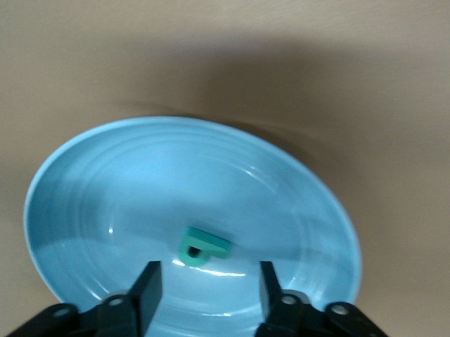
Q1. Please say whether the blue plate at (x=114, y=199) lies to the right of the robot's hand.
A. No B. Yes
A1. A

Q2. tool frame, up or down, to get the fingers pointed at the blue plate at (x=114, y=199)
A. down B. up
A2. B

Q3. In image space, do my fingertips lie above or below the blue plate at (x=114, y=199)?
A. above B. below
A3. B

